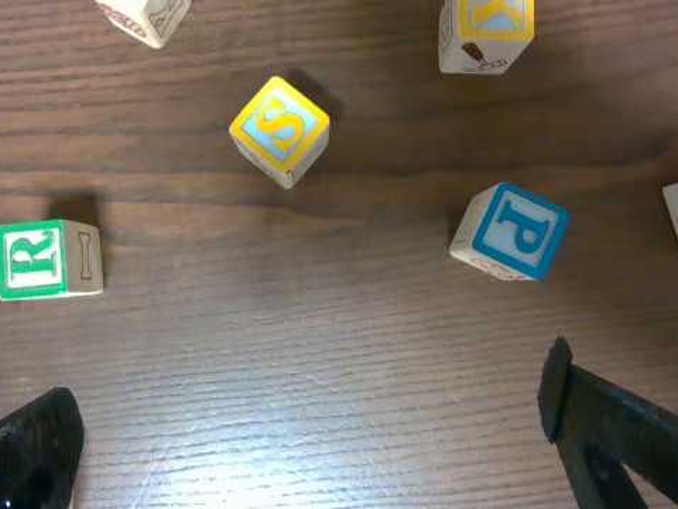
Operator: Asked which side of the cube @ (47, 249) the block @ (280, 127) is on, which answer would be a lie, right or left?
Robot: left
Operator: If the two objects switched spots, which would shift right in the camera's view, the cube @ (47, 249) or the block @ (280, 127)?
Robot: the cube
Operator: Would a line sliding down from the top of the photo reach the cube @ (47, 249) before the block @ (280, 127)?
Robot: no
